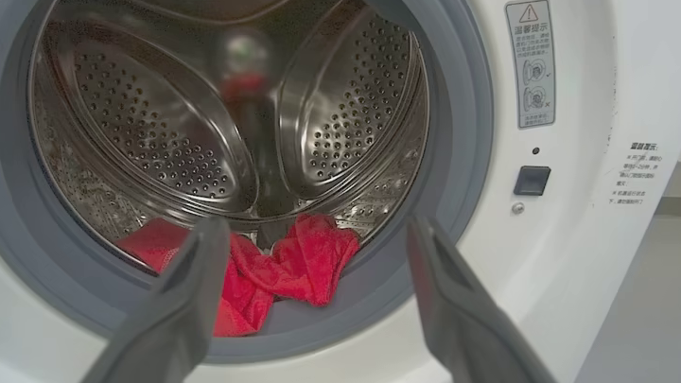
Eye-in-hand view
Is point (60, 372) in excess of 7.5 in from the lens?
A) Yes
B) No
A)
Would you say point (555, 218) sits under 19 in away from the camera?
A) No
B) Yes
B)
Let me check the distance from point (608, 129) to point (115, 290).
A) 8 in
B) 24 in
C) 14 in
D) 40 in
C)
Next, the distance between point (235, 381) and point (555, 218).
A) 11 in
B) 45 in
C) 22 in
A)
